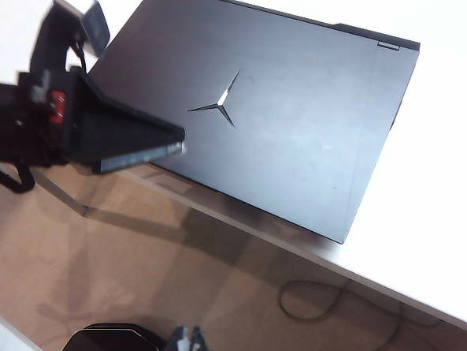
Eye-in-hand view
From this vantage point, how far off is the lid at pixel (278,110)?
0.401 m
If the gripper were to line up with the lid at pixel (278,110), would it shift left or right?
right
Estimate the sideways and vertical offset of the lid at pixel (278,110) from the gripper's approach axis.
0.068 m right, then 0.054 m down
